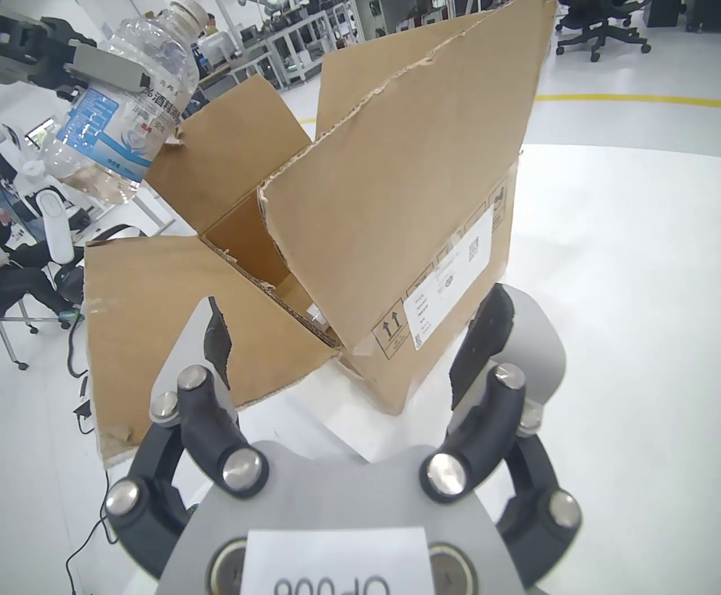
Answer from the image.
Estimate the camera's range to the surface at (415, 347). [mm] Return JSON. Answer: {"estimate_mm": 244}
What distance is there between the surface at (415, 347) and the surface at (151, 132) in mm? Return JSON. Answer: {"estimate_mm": 283}
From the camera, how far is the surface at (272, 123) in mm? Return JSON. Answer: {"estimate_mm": 391}
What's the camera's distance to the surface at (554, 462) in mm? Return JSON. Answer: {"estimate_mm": 219}
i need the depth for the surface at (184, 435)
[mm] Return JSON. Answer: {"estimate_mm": 68}
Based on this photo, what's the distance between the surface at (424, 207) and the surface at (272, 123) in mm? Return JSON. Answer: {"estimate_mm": 347}
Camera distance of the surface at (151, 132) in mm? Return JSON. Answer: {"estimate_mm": 206}
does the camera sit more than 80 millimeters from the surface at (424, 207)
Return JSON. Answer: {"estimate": true}
